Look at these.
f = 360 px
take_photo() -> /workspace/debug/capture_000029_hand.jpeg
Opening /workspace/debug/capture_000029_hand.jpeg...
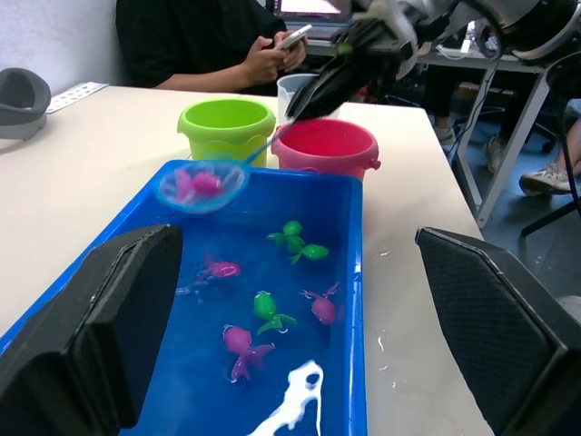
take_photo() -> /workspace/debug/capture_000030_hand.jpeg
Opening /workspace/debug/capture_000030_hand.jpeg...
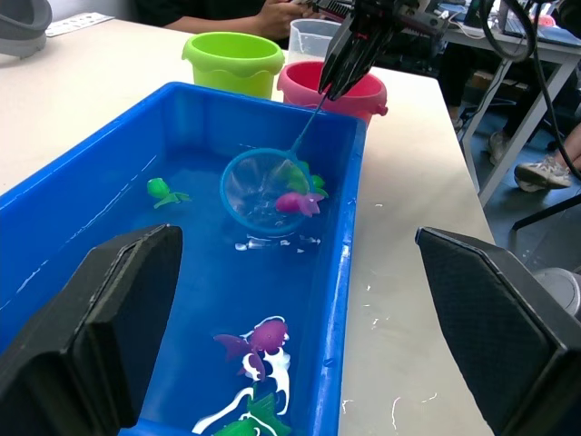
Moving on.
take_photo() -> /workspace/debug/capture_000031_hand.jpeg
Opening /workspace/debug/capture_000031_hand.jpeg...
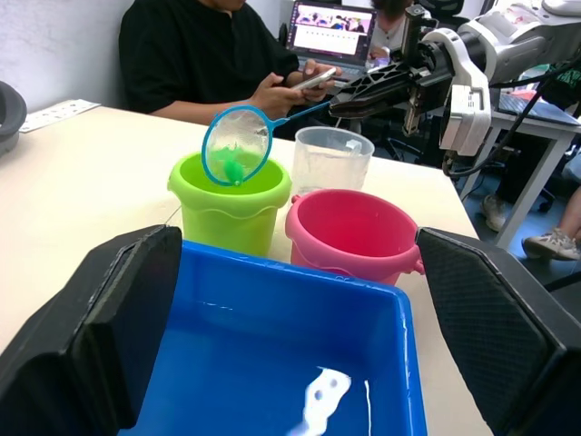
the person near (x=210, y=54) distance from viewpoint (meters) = 0.89
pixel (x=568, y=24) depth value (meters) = 0.29
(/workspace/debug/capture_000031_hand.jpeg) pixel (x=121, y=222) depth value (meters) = 0.41
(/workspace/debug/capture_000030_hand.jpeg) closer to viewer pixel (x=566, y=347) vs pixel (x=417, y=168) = pixel (x=566, y=347)
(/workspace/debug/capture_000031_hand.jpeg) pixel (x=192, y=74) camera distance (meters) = 0.88
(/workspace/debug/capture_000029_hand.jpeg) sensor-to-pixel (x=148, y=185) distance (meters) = 0.34
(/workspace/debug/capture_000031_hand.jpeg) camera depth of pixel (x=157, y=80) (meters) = 0.81
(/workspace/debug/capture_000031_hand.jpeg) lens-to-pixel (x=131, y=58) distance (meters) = 0.81
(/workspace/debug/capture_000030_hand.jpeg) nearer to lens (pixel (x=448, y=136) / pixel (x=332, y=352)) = pixel (x=332, y=352)
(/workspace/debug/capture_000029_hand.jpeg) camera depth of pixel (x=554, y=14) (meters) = 0.31
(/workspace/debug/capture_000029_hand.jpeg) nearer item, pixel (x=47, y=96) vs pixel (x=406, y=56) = pixel (x=406, y=56)
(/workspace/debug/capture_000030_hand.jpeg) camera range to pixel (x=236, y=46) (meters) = 0.46
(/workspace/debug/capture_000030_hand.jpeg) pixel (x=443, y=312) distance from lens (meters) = 0.09
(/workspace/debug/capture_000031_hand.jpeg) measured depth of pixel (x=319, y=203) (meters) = 0.33
